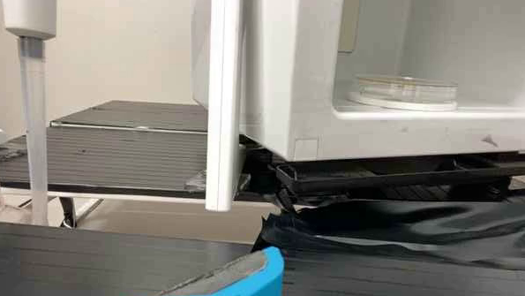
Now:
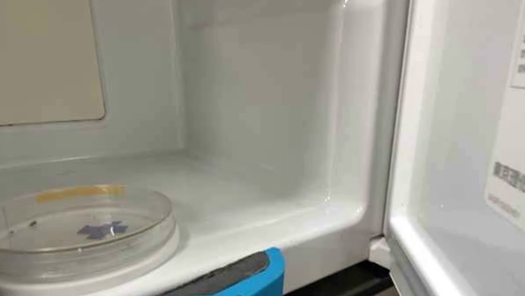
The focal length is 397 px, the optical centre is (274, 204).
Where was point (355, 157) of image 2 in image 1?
out of view
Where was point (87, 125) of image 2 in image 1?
[340, 55]
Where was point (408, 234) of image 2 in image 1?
out of view
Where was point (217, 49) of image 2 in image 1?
[447, 5]
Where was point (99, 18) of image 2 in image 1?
out of view
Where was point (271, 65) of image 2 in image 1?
[494, 15]
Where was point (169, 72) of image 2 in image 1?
[398, 23]
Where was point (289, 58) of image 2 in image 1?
[512, 10]
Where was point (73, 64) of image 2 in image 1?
[343, 12]
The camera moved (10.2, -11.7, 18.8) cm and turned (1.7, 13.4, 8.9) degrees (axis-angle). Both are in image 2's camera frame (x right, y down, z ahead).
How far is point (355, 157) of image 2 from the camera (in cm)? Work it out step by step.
Same point in image 1: out of view, so can't triangulate
Estimated depth ≈ 25.5 cm
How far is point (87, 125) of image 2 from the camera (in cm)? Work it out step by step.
Same point in image 1: (340, 55)
Lens distortion: small
Without the rotation = (340, 55) rotated by (-1.7, -13.4, -8.9) degrees = (224, 68)
Shift in x = 224 - 87 = 137 px
Pixels from centre = 224 - 274 = -50 px
Depth = (focal length × move right - pixels from centre × move ahead) / shift = (397 × 10.2 - (-50) × 18.8) / 137 = (4049.4 - (-940)) / 137 = 4989.4 / 137 = 36.4 cm
